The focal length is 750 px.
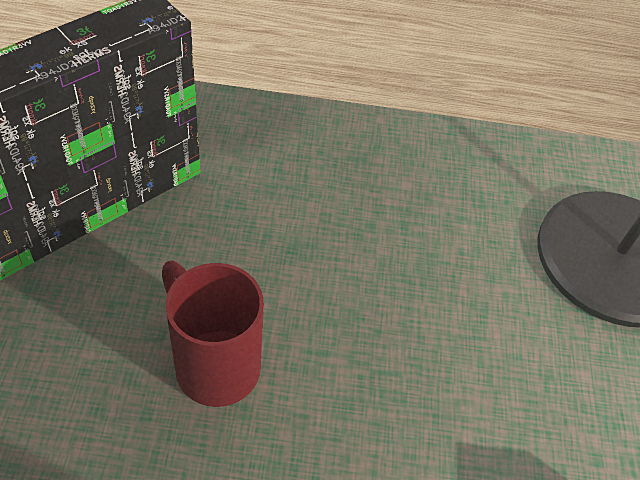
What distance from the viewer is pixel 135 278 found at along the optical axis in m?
0.667

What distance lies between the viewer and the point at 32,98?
546mm

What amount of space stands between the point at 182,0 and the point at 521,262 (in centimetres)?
189.3

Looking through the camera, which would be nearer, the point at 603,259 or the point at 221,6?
the point at 603,259

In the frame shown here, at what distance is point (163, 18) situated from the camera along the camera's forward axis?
59.9 cm

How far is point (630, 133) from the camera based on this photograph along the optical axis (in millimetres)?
2143

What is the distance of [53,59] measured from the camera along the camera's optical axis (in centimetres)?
56.0

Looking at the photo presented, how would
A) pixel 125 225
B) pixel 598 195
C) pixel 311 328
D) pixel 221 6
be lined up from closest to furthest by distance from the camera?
pixel 311 328 < pixel 125 225 < pixel 598 195 < pixel 221 6

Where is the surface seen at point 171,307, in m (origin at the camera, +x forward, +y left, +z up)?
(0.549, 0.109, -0.049)

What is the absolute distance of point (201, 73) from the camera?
2.140 meters

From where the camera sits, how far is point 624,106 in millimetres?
2211

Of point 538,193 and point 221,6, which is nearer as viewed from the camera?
point 538,193

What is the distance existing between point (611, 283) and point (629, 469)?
0.169 meters

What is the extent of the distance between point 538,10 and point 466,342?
2.074m

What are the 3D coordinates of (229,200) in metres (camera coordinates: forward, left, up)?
(0.730, 0.088, 0.038)

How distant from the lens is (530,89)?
2.220m

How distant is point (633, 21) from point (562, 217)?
6.676ft
